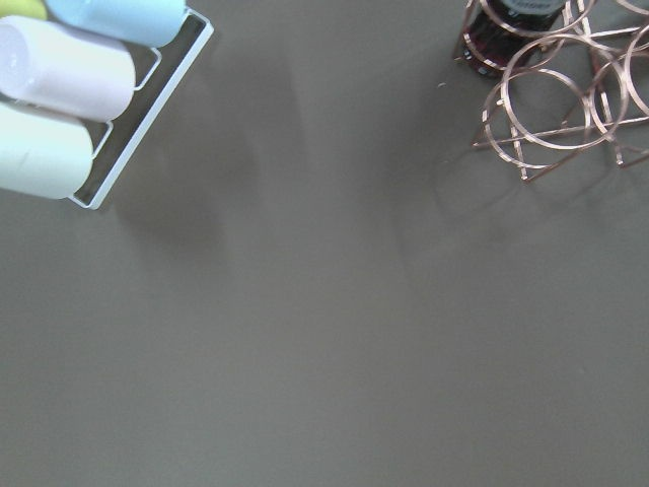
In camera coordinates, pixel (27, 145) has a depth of 13.1 inches.
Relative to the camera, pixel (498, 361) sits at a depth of 17.2 inches.
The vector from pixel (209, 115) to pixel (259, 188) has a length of 3.6 inches.
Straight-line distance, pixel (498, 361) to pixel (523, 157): 7.6 inches.
